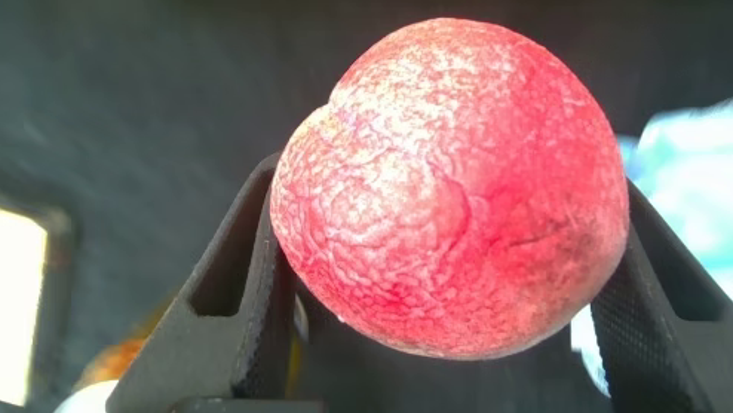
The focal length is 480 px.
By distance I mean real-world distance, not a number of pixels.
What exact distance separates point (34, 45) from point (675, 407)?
0.857 ft

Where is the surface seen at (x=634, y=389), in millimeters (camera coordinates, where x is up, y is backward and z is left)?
(-35, -90, -51)

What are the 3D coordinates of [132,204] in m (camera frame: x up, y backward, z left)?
(0.001, -0.233, 0.109)

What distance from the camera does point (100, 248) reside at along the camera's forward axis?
0.241 metres

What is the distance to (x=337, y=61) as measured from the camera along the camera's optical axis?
0.671 feet

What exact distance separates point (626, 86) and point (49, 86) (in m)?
0.252

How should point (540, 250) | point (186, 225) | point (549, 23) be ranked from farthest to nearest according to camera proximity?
point (186, 225), point (549, 23), point (540, 250)

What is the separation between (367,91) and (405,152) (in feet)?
0.050

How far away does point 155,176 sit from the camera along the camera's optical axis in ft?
0.748

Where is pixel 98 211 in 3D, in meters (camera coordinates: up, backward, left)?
(-0.002, -0.236, 0.126)

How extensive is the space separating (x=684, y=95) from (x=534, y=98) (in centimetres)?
16.2

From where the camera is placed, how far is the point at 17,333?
23.9 cm

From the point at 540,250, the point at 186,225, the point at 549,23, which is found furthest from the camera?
the point at 186,225

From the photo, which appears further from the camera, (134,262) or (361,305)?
(134,262)

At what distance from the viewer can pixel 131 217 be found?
23.5 centimetres

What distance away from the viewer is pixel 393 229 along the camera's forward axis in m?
0.071

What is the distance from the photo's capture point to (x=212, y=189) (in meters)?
0.227

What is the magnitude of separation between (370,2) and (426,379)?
0.180 m

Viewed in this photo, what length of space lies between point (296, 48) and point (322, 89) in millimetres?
20

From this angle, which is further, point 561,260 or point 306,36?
point 306,36

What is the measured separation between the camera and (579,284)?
0.077 m

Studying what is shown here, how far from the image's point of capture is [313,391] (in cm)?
25.2

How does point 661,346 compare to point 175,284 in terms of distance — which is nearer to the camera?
point 661,346
